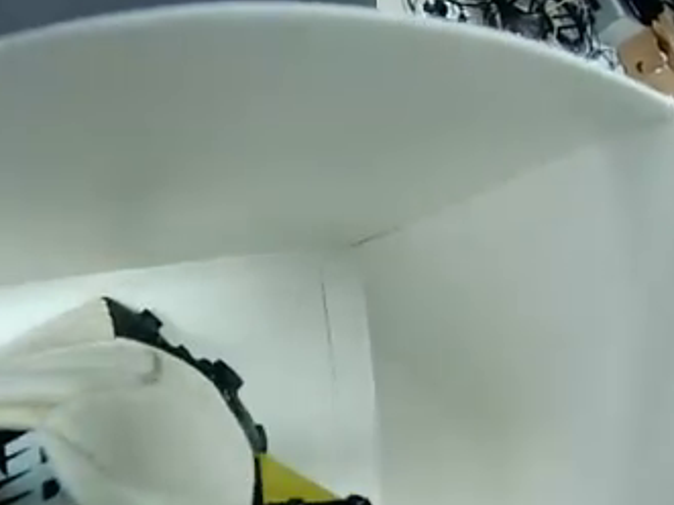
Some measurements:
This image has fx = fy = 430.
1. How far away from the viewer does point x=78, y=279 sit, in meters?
0.14 meters from the camera.
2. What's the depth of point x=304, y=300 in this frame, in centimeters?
17 centimeters.
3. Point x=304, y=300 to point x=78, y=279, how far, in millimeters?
Straight line: 90 millimeters.
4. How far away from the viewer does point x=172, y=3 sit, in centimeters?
The camera is 18 centimeters from point x=172, y=3.
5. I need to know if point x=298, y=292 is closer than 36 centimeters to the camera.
Yes
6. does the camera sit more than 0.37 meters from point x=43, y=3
No
